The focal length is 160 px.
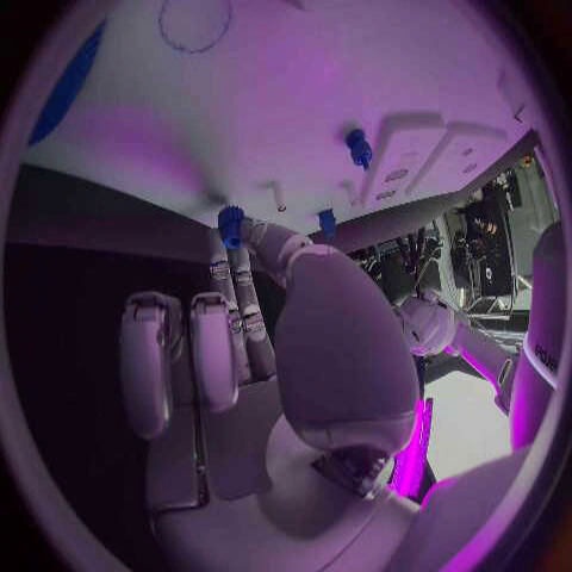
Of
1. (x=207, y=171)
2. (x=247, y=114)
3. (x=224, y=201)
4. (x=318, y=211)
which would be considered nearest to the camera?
(x=247, y=114)

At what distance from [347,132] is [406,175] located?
0.334 ft

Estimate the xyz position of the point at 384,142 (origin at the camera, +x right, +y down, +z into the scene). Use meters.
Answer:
(0.075, -0.084, 0.084)

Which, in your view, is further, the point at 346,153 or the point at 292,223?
the point at 292,223

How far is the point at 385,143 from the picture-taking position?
0.277 feet

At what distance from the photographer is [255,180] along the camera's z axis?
111 mm

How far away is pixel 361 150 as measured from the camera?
84mm

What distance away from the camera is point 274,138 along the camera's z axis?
8.0 centimetres

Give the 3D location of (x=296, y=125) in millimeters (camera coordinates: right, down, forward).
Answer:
(8, -73, 74)

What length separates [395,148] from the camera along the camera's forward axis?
88 millimetres

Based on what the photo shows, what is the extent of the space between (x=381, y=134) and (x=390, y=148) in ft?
0.046

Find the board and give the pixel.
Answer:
[299,85]

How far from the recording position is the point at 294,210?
173 mm

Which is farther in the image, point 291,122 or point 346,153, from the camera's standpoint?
point 346,153

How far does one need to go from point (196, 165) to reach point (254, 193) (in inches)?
2.19

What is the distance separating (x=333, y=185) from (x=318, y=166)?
35 millimetres

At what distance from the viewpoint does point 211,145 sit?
0.234 ft

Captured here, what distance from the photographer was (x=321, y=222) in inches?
7.65
